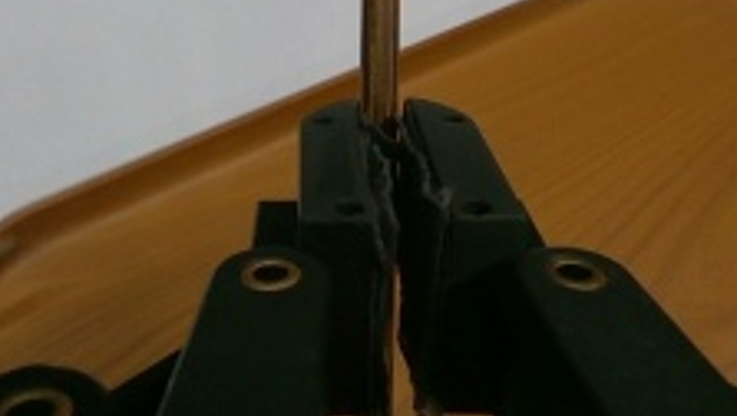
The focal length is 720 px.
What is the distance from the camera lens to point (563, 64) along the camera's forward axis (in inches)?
11.36

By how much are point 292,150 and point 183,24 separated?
0.222 ft

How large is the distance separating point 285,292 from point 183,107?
175 millimetres

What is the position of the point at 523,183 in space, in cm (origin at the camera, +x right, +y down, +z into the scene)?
(5.2, -0.9, 24.8)

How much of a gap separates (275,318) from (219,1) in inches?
8.67

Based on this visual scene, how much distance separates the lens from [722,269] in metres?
0.250

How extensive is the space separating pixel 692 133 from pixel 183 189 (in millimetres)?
196

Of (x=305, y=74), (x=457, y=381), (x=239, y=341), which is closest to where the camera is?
(x=239, y=341)

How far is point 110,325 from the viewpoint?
7.22 inches

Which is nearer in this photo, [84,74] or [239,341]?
[239,341]

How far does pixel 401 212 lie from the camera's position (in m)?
0.094

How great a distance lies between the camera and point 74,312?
0.183 m

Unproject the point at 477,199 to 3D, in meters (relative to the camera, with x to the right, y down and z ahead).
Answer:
(0.012, -0.001, 0.082)

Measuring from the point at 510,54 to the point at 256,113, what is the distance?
11.4 cm

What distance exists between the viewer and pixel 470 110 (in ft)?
0.853

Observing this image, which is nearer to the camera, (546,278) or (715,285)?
(546,278)

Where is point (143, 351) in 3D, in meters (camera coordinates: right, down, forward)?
(-0.057, 0.036, 0.182)

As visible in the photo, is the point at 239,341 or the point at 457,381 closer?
the point at 239,341

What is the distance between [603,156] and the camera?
265mm

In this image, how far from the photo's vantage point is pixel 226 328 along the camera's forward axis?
0.064 m

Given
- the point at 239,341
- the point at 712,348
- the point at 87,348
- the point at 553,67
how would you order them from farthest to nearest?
the point at 553,67 → the point at 712,348 → the point at 87,348 → the point at 239,341

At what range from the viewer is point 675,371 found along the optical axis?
0.202 ft

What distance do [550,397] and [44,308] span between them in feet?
0.498
